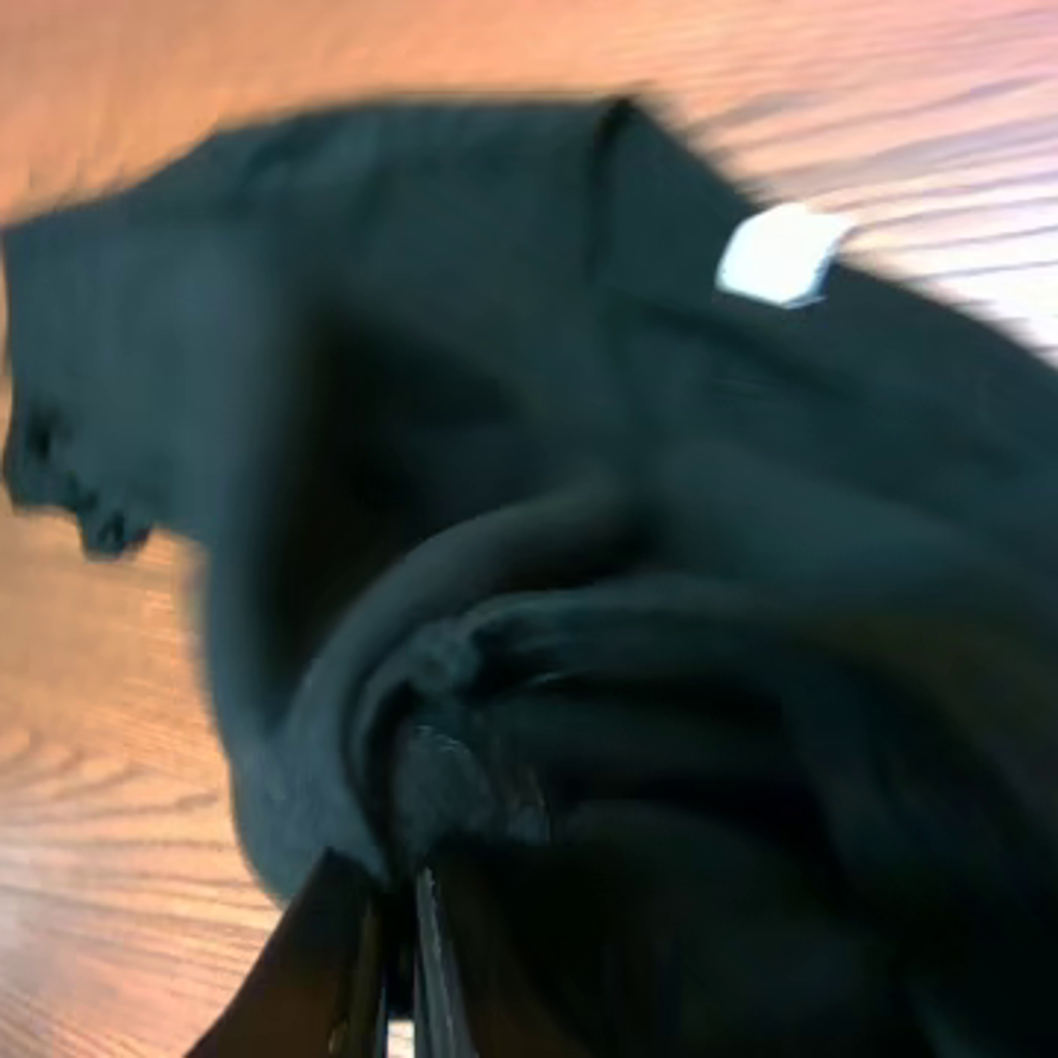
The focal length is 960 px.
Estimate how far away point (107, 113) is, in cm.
47.4
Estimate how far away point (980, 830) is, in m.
0.234
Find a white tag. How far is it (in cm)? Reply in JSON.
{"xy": [789, 239], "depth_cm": 30.8}
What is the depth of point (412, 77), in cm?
39.0
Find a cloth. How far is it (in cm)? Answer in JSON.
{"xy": [871, 730], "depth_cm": 24.3}
